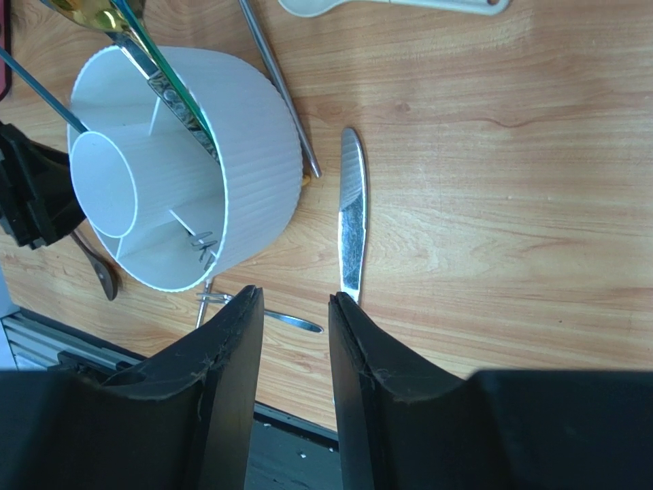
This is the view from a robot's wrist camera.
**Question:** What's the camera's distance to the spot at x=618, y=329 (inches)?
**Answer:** 9.4

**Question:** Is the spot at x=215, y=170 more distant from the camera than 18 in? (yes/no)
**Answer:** no

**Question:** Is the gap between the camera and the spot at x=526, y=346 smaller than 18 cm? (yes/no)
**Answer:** no

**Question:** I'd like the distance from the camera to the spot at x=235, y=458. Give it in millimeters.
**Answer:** 89

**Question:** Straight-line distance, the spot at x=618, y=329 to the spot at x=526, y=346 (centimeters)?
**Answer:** 4.8

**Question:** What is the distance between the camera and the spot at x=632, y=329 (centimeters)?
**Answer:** 23.6

